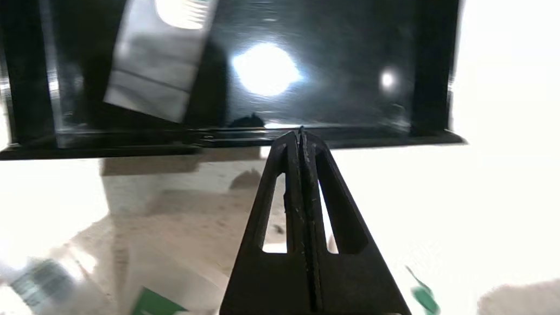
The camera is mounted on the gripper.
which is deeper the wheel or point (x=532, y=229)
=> Not found.
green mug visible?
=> No.
Point to the pale sachet.
=> (x=159, y=60)
How far off is point (x=389, y=6) from whoever took this picture? [cm] Leave out the unit.
=> 19.8
Please report the distance between the lens and point (x=16, y=275). [cm] Leave out the unit.
=> 18.1
